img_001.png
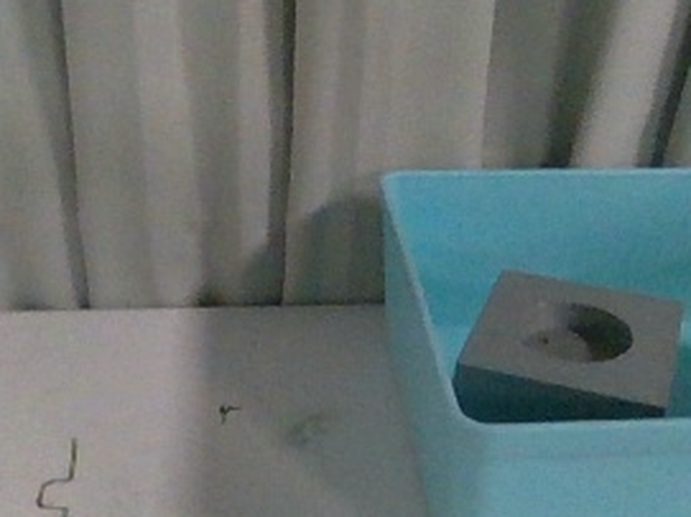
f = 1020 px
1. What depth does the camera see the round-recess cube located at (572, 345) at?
0.477 meters
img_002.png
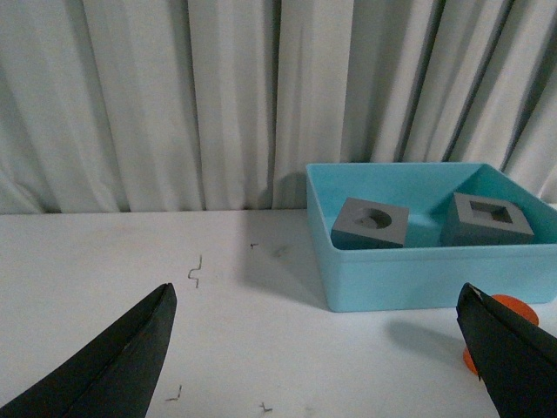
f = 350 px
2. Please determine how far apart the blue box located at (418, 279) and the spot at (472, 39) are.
0.351 meters
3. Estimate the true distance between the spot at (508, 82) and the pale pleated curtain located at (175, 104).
0.512 meters
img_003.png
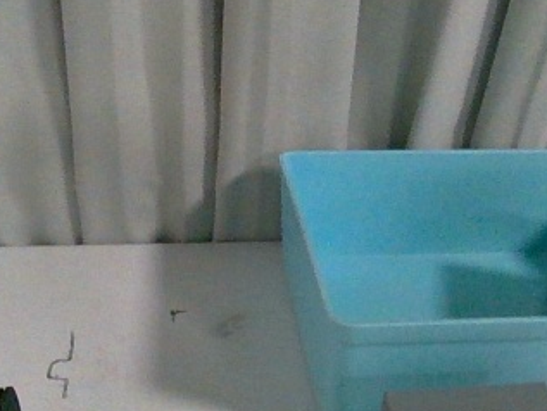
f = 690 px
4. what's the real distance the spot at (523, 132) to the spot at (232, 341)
0.318 meters
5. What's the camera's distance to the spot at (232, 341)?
0.515 meters
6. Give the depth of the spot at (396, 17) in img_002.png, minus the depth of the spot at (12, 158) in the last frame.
-0.093 meters
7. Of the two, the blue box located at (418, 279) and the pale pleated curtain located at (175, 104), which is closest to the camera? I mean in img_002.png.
the blue box
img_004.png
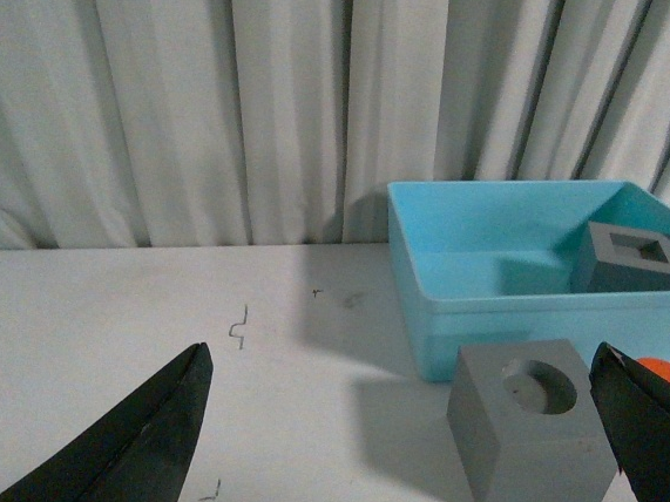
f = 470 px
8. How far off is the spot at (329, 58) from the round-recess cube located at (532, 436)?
0.410 meters
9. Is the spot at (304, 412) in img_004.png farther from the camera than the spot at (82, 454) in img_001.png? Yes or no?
no
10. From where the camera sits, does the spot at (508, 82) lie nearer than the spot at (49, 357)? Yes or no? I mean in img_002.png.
no
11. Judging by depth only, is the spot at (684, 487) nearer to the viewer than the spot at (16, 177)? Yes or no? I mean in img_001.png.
yes
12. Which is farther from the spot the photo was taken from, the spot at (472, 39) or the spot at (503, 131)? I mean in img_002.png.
the spot at (503, 131)
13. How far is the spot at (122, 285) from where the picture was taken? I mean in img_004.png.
0.565 meters
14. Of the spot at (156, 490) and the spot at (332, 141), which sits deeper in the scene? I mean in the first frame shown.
the spot at (332, 141)
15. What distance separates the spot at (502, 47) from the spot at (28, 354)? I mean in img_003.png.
0.447 meters
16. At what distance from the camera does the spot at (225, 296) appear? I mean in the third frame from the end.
0.455 meters
